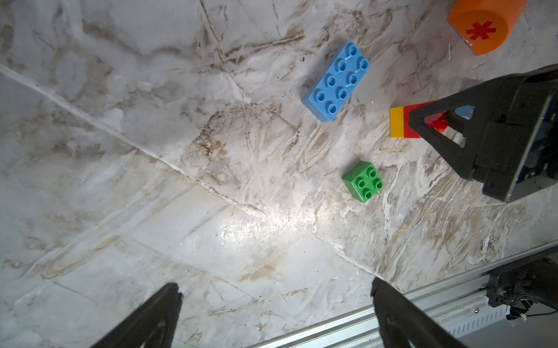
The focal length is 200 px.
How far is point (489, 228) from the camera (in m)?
0.31
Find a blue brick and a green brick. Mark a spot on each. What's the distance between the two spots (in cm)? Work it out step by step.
Blue brick: pixel (340, 79), depth ≈ 18.6 cm
Green brick: pixel (363, 181), depth ≈ 21.4 cm
Gap across the image ≈ 9.8 cm
Depth gap = 21.4 - 18.6 = 2.8 cm
Straight-line distance = √(gap across the image² + depth gap²) = √(9.8² + 2.8²) = 10.2 cm
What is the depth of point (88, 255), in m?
0.19
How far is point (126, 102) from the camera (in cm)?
16.9
